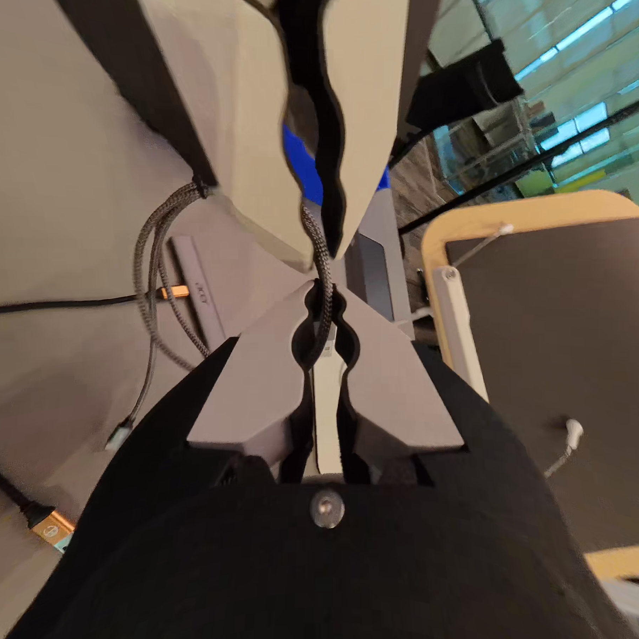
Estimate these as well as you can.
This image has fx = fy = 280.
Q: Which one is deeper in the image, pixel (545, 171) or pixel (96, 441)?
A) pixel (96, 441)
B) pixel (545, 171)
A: B) pixel (545, 171)
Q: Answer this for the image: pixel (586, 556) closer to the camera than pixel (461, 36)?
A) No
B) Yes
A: B) Yes
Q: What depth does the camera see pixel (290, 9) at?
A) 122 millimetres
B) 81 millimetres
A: B) 81 millimetres
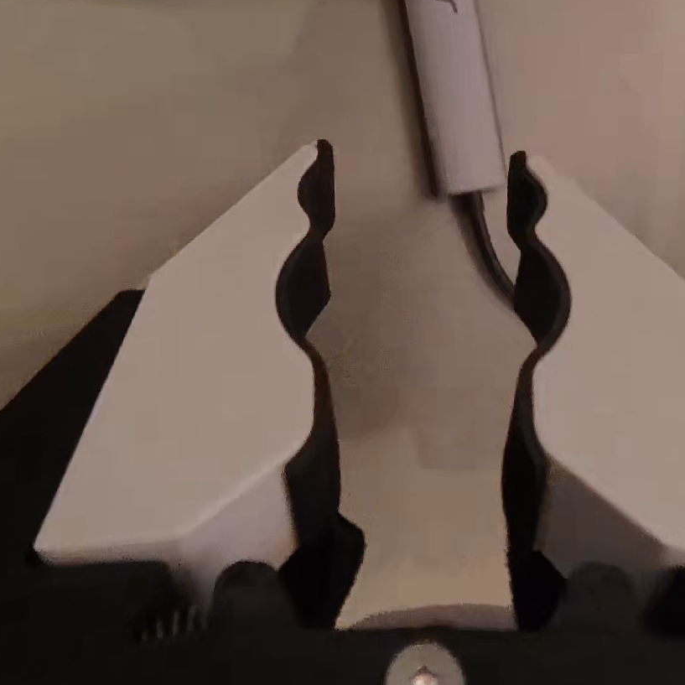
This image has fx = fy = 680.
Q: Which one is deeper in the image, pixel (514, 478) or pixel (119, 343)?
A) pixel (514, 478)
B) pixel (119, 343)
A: A) pixel (514, 478)
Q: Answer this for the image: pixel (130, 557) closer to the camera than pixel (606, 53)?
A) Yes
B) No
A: A) Yes
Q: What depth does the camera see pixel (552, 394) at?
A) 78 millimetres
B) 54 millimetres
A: A) 78 millimetres
